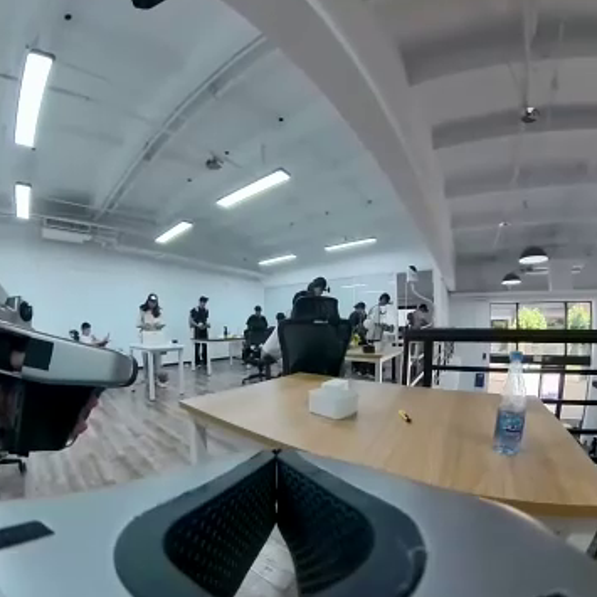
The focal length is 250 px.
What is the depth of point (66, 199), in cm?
365.6
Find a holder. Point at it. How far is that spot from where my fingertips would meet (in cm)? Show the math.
Where the fingertips would meet: at (263, 451), depth ~ 10.7 cm
Holder: at (333, 397), depth ~ 74.5 cm
Forward = object depth - fingertip depth = 74.5 - 10.7 = 63.8 cm
Right of the fingertips ~ 17.2 cm
Down from the fingertips ~ 14.5 cm
Straight-line distance = sqrt(forward**2 + right**2 + down**2) = sqrt(63.8**2 + 17.2**2 + 14.5**2) = 67.7 cm
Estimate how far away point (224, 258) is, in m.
6.973
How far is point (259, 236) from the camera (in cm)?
704.9
